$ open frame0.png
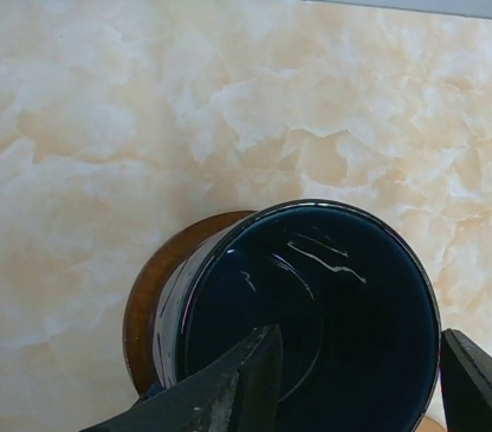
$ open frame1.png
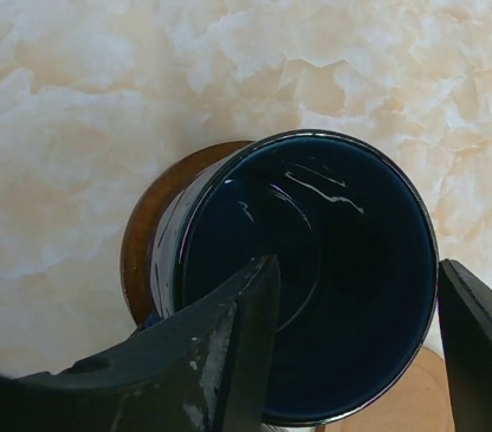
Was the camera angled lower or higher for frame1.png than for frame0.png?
Lower.

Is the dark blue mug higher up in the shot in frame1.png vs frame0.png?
Yes.

